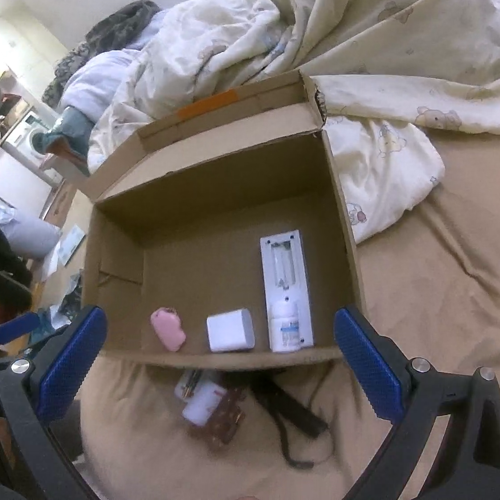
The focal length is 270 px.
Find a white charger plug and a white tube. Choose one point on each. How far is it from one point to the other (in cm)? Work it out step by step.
White charger plug: at (229, 330), depth ≈ 27.5 cm
White tube: at (203, 404), depth ≈ 23.1 cm
Offset in the image plane ≈ 7.3 cm
Depth offset = 27.5 - 23.1 = 4.4 cm
Straight-line distance = √(offset in the image plane² + depth offset²) = √(7.3² + 4.4²) = 8.5 cm
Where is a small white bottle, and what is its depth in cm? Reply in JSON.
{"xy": [285, 324], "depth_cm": 23.3}
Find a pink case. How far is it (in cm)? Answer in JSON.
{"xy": [168, 329], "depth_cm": 31.2}
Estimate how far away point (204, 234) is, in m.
0.362
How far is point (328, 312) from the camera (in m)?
0.251
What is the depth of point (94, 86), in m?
0.573
